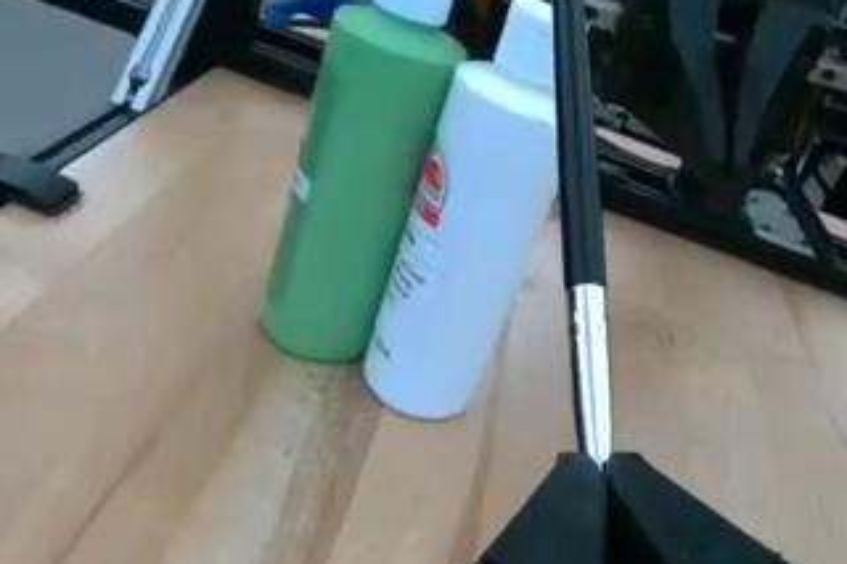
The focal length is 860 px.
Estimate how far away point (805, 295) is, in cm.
60.5
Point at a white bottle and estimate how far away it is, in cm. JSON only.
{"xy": [488, 178], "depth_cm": 29.0}
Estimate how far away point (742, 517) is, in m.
0.37
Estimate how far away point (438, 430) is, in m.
0.35
